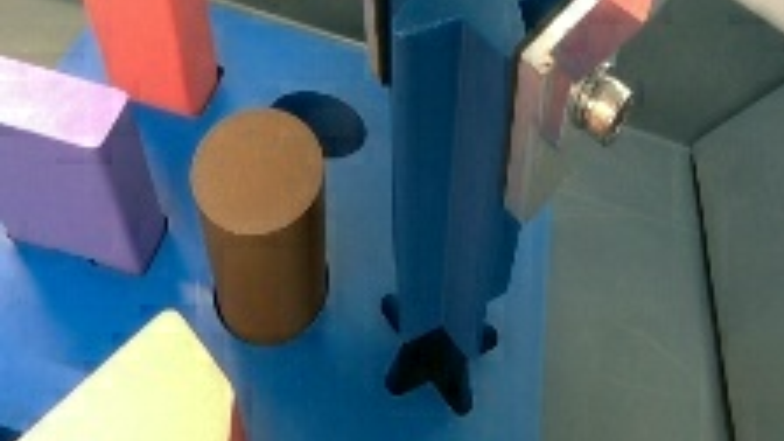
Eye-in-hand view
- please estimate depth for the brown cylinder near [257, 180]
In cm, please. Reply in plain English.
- The distance between the lens and the brown cylinder near [257, 180] is 16.8 cm.
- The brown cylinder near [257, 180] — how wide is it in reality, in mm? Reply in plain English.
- The span of the brown cylinder near [257, 180] from edge to edge is 36 mm.
